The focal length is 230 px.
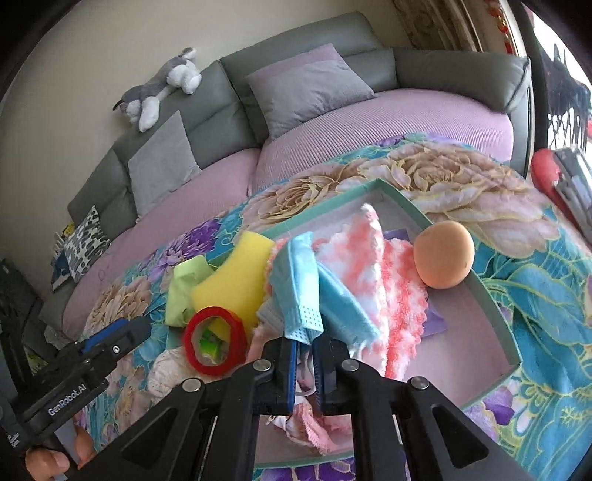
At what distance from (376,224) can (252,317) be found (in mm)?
119

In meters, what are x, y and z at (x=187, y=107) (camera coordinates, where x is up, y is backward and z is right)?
(0.729, -0.797, -0.535)

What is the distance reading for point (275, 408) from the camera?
6.3 cm

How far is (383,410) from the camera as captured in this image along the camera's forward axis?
51 millimetres

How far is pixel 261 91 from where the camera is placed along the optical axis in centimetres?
67.6

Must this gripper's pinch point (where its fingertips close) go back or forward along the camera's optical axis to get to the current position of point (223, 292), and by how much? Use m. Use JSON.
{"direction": "forward", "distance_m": 0.061}

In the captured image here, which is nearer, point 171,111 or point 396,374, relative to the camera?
point 396,374

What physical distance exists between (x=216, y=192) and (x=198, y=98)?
2.189ft

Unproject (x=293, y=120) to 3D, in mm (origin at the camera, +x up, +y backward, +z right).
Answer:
(474, -662, -21)

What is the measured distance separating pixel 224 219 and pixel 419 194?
331 millimetres

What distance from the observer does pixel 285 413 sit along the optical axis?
0.209ft

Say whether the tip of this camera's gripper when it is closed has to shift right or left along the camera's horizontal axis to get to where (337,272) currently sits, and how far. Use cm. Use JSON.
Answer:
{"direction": "right", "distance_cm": 2.0}

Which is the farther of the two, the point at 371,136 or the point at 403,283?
the point at 371,136

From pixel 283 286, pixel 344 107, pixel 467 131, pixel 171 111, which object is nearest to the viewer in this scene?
pixel 283 286

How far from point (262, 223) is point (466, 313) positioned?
288mm

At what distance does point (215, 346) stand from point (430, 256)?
0.195m

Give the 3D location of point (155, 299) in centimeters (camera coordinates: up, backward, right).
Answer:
(-6.7, -34.1, -25.7)

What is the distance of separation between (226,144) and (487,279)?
1.017 m

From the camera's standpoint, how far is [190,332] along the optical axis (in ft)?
0.550

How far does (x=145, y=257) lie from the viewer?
50.4cm

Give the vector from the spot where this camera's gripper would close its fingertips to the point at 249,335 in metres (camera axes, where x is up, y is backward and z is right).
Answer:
(-0.022, -0.042, -0.041)

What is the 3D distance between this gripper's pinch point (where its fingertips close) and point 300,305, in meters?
0.035

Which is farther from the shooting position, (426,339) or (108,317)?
(108,317)

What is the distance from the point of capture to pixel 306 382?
0.328 ft

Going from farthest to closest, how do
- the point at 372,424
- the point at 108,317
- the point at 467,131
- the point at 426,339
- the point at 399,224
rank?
1. the point at 108,317
2. the point at 467,131
3. the point at 399,224
4. the point at 426,339
5. the point at 372,424

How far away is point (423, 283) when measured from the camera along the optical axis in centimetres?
15.2

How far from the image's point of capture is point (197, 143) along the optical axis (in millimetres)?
852
